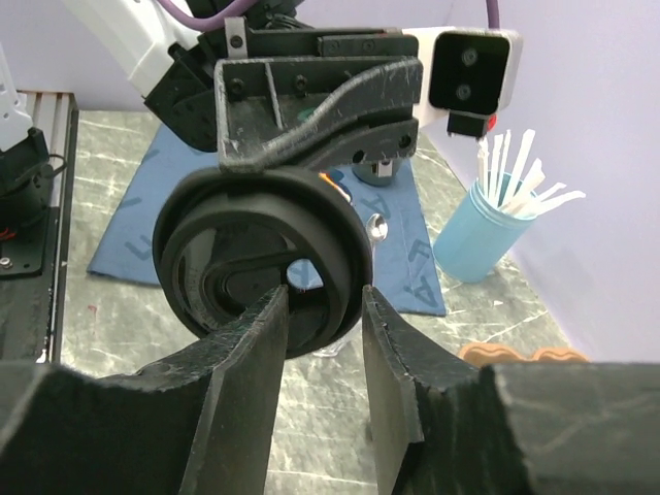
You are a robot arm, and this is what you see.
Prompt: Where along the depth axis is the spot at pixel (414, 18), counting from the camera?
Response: ~0.828 m

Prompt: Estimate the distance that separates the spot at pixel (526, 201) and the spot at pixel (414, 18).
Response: ~0.492 m

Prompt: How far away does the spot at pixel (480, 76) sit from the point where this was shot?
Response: ~0.220 m

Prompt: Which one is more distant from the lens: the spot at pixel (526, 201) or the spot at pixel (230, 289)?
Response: the spot at pixel (526, 201)

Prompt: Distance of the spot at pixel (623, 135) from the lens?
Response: ~0.557 m

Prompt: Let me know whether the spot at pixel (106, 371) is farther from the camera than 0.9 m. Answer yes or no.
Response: no

